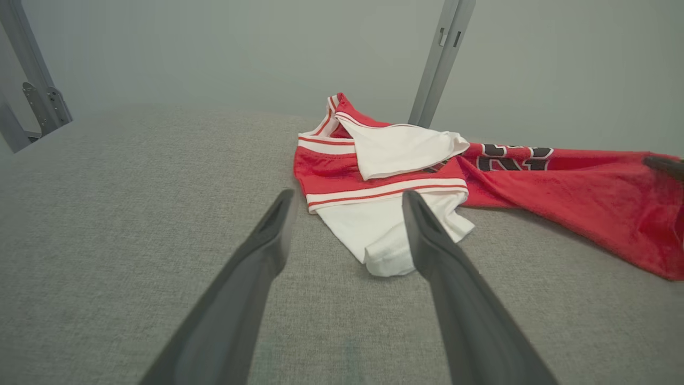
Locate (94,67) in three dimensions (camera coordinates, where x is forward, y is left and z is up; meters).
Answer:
(0.555, 0.552, 0.263)

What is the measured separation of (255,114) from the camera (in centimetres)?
37.1

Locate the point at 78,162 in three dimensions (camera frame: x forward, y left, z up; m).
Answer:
(0.237, 0.250, 0.021)

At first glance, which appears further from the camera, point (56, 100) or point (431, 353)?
point (56, 100)

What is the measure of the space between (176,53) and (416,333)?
0.676 metres

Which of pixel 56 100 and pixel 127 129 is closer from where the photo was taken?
pixel 127 129

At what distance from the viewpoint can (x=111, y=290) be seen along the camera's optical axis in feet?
0.505

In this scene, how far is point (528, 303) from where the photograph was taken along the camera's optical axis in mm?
188

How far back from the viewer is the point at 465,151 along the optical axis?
0.295 m

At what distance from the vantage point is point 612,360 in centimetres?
16.4

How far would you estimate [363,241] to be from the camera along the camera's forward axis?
20.8 cm

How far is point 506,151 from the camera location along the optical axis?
0.994 feet

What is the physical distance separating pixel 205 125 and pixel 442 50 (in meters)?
0.521

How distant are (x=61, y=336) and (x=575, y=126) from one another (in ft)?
3.220

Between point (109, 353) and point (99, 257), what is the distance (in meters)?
0.068

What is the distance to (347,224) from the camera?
220 mm

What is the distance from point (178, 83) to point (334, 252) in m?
0.608

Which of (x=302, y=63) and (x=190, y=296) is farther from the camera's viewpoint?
(x=302, y=63)

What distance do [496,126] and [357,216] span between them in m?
0.623

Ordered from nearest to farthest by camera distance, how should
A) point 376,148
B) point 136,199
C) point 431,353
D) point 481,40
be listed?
point 431,353
point 136,199
point 376,148
point 481,40

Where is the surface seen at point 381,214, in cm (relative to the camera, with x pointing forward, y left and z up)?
(23.0, -3.5, -2.6)

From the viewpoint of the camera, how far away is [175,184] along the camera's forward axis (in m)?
0.231

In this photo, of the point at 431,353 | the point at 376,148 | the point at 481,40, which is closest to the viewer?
the point at 431,353
